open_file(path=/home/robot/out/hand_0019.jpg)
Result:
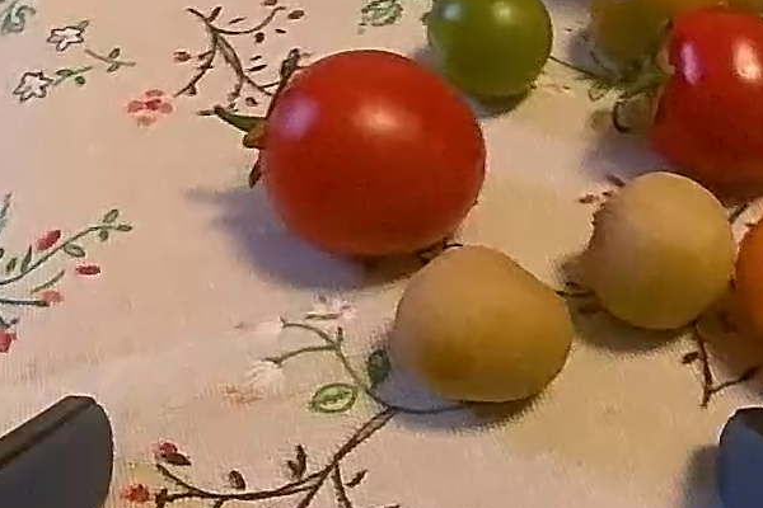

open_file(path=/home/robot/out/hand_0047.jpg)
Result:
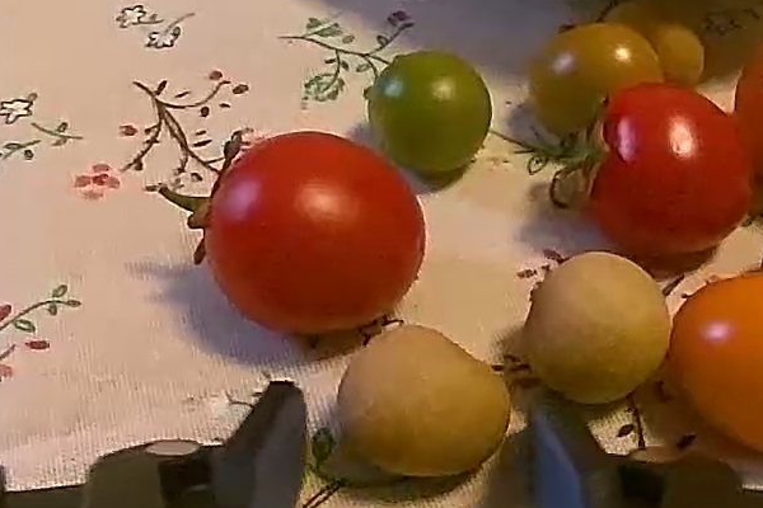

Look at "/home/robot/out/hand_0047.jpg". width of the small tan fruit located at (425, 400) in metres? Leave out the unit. 0.029
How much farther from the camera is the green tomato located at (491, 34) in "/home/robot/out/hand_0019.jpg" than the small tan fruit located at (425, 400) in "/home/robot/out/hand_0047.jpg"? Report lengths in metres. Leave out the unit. 0.049
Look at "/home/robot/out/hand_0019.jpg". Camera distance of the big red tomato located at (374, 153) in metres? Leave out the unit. 0.160
